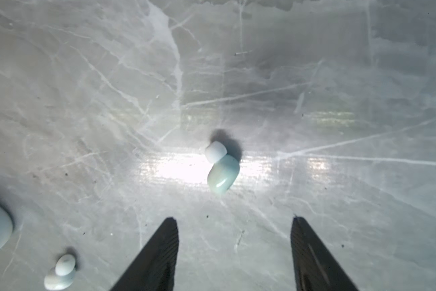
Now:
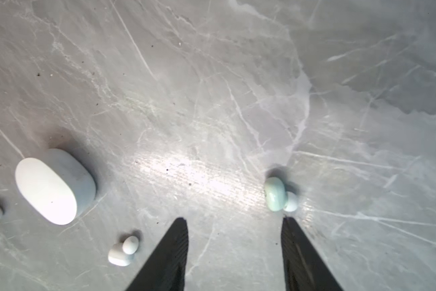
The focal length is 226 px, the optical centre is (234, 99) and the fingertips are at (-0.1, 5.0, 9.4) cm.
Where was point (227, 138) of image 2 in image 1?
[108, 117]
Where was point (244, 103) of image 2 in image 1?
[106, 69]
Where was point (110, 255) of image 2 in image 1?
[46, 282]
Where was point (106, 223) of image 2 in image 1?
[38, 249]
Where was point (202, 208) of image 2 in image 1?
[119, 203]
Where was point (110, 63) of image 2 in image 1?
out of view
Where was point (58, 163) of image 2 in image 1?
out of view
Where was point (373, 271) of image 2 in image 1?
[318, 213]
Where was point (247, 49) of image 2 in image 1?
[81, 1]
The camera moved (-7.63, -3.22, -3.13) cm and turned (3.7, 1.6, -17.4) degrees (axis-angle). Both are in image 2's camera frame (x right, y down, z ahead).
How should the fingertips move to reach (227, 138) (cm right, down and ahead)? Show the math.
Match in image 1: (108, 117)
Lens distortion: small
Without the rotation = (108, 117) rotated by (-3.7, -1.6, 17.4) degrees = (98, 92)
Parallax in x = 98 - 227 = -129 px
Pixels from centre = 98 - 234 = -136 px
Depth = (focal length * move right - pixels from centre * move ahead) / parallax = (226 * (-7.63) - (-136) * (-3.13)) / (-129) = (-1724.38 - 425.68) / (-129) = -2150.06 / (-129) = 16.7 cm
Right of the camera: about -0.5 cm
Down from the camera: about 2.7 cm
From the fingertips = (right, down, depth) - fingertips = (-0.5, 2.7, 16.7) - (-0.1, 5.0, 9.4) = (-0.4, -2.3, 7.3) cm
Between the fingers? no
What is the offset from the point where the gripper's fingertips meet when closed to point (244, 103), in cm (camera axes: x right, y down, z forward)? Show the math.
Match in image 1: (106, 69)
Lens distortion: small
Without the rotation = (106, 69) rotated by (-3.7, -1.6, 17.4) degrees = (112, 45)
Parallax in x = 112 - 244 = -132 px
Pixels from centre = 112 - 234 = -122 px
Depth = (focal length * move right - pixels from centre * move ahead) / parallax = (226 * (-7.63) - (-122) * (-3.13)) / (-132) = (-1724.38 - 381.86) / (-132) = -2106.24 / (-132) = 16.0 cm
Right of the camera = (x - centre x) * depth / focal length = (244 - 234) * 16.0 / 226 = 0.7 cm
Down from the camera = (y - centre y) * depth / focal length = (103 - 99) * 16.0 / 226 = 0.3 cm
From the fingertips = (right, down, depth) - fingertips = (0.7, 0.3, 16.0) - (-0.1, 5.0, 9.4) = (0.8, -4.7, 6.6) cm
Between the fingers? no
